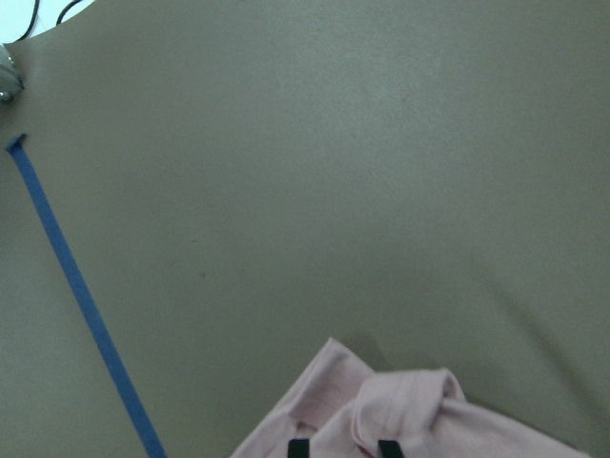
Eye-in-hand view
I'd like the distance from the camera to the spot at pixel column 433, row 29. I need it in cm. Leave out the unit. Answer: 25.3
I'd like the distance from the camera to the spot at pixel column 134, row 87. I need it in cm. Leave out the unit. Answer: 29.5
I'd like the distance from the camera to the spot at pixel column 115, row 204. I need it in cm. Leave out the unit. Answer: 28.1
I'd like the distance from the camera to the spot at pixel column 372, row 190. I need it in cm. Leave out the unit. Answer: 24.4
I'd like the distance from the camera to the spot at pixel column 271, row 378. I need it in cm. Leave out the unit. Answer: 23.7
